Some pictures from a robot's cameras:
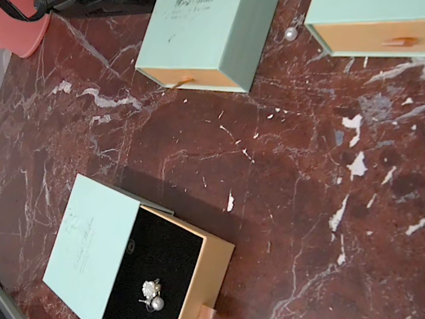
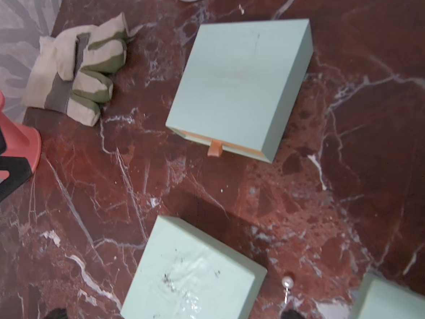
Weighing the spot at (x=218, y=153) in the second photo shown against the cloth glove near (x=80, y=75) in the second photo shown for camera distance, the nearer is the spot at (x=218, y=153) in the second photo shown.
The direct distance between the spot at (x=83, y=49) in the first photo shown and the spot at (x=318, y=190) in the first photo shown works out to 344 millimetres.
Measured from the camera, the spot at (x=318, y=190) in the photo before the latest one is 231 millimetres away.
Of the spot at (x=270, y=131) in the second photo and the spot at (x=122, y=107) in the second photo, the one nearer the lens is the spot at (x=270, y=131) in the second photo.
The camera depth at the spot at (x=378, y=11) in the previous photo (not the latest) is 199 millimetres.
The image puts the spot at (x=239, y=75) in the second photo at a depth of 204 millimetres.
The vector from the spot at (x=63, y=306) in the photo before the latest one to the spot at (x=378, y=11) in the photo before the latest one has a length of 331 millimetres.
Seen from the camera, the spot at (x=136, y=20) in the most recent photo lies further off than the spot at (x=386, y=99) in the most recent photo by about 142 millimetres.
